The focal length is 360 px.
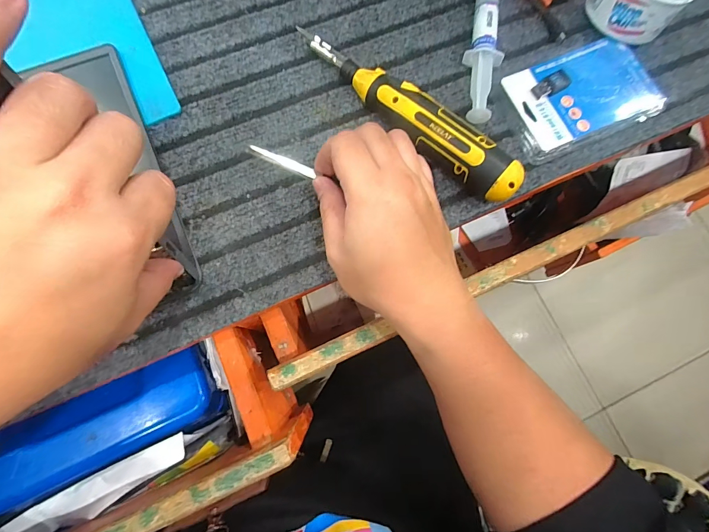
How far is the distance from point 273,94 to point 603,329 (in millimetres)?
1246

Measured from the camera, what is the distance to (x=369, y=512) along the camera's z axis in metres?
0.395

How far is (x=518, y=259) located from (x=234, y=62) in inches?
12.06

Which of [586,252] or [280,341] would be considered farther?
[586,252]

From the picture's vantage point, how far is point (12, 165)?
0.434ft

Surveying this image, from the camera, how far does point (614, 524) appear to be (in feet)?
0.776

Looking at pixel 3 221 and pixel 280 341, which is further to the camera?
pixel 280 341

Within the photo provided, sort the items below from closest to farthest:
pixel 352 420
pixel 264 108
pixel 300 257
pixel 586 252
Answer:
pixel 300 257 → pixel 264 108 → pixel 352 420 → pixel 586 252

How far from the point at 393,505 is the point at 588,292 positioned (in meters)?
1.038

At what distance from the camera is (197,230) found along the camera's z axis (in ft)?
0.965

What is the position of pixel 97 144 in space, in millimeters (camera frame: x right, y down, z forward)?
(-108, -51, 152)

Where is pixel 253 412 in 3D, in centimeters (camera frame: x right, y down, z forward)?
(-8.1, 11.7, 28.8)

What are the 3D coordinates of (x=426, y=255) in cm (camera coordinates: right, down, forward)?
(4.7, -0.7, 23.7)

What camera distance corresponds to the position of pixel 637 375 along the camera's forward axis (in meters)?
1.110

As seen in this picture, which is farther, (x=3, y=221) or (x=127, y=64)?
(x=127, y=64)

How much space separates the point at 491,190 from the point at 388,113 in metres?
0.107

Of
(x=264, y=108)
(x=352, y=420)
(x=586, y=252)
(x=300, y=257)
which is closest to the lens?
(x=300, y=257)

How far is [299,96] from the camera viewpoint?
326 mm

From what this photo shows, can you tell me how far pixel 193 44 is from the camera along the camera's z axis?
0.334 m

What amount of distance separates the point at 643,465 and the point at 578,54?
60.1 centimetres

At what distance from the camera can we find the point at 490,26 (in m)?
0.323

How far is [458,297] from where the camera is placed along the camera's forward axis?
24.8 centimetres

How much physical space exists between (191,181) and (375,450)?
0.344 metres
